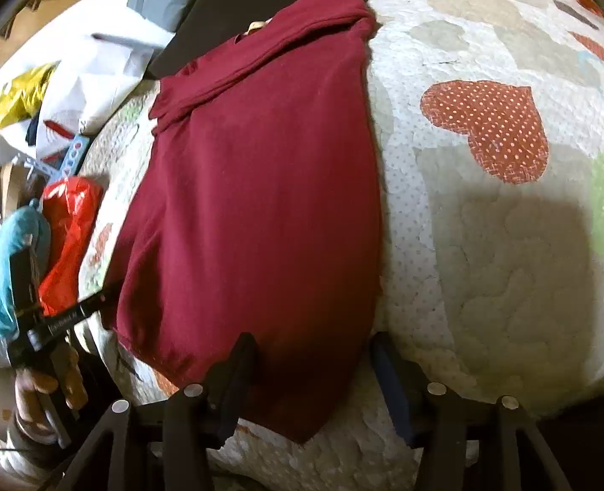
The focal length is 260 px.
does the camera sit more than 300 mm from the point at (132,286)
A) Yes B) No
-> B
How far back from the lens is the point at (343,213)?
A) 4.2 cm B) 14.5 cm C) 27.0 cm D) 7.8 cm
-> B
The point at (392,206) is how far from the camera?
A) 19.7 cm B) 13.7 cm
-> B
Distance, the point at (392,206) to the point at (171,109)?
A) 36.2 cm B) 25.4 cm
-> A
